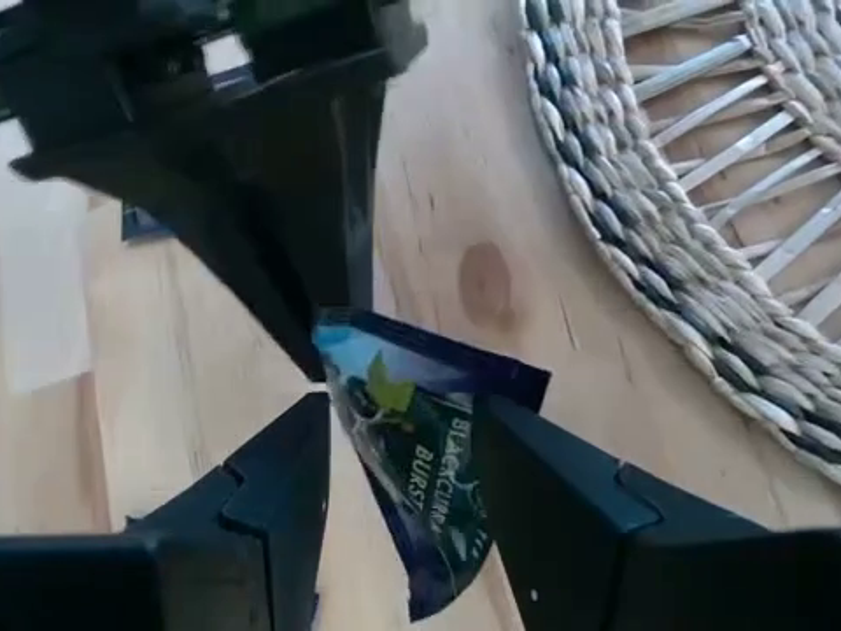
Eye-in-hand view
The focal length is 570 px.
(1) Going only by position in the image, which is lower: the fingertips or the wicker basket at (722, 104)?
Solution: In the image, the fingertips appear lower than the wicker basket at (722, 104).
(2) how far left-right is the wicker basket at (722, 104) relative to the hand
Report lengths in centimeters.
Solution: That's 9.8 centimeters to the right.
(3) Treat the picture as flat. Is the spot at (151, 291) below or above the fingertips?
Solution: The spot at (151, 291) appears above the fingertips in the picture.
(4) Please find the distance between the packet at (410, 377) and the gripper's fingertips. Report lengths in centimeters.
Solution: roughly 1.1 centimeters
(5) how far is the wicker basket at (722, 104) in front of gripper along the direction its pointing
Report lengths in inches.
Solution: Around 3.4 inches forward.
